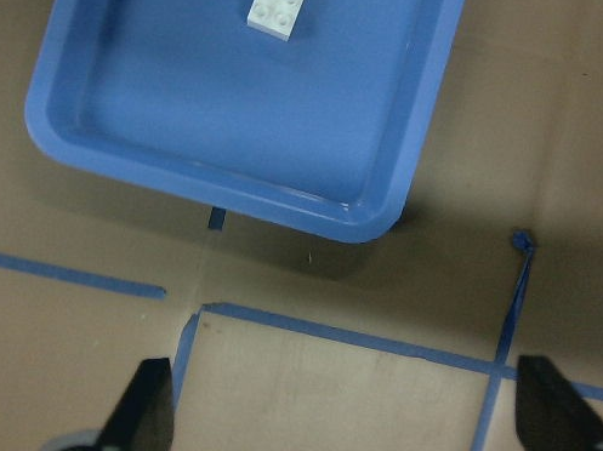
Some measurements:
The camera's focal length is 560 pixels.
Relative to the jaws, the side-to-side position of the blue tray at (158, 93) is 4.6 inches left.
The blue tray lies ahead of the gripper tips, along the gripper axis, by 10.2 inches.
